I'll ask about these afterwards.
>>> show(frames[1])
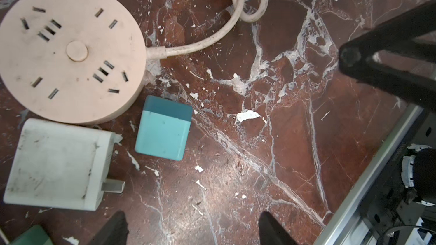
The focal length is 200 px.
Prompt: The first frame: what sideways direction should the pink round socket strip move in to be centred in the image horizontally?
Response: right

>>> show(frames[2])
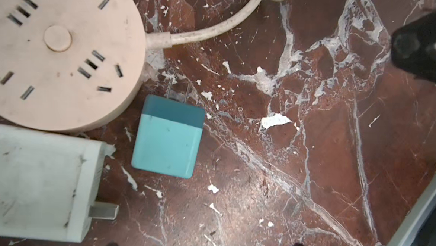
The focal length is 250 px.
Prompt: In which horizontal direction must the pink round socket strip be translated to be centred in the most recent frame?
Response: right

